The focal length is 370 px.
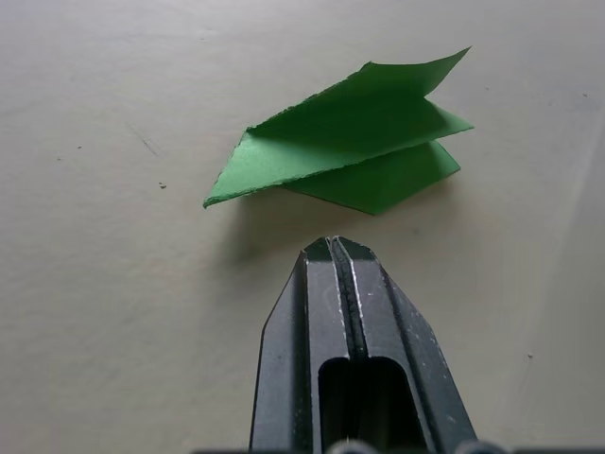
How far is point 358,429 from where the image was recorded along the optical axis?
0.208 feet

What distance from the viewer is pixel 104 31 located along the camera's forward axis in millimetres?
190

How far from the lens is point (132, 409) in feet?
0.351

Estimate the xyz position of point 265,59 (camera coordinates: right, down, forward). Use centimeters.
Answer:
(-2.2, -9.7, 21.5)

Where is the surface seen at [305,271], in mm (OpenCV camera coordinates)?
(1, 9, 75)

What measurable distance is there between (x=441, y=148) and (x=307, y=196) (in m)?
0.091

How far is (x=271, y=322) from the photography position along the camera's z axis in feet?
0.222

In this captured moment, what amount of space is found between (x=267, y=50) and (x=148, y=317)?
0.169m

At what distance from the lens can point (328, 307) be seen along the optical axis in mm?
67

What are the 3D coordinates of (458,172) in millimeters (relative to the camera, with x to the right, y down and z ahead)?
(87, -30, 208)

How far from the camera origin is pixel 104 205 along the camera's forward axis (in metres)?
0.138

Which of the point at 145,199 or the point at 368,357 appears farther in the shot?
the point at 145,199

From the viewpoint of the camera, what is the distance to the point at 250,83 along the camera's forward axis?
19.9cm

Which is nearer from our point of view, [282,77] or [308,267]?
[308,267]

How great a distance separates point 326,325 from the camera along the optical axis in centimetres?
6.4

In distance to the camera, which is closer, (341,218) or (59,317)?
(59,317)

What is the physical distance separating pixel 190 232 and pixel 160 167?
33 millimetres

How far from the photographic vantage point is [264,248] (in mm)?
147

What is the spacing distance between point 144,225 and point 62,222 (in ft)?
0.088

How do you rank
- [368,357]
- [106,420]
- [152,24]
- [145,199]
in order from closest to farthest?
[368,357]
[106,420]
[145,199]
[152,24]

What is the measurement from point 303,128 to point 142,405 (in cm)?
12.7

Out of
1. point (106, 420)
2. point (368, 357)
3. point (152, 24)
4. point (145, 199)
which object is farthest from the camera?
point (152, 24)

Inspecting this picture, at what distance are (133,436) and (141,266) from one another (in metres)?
0.053
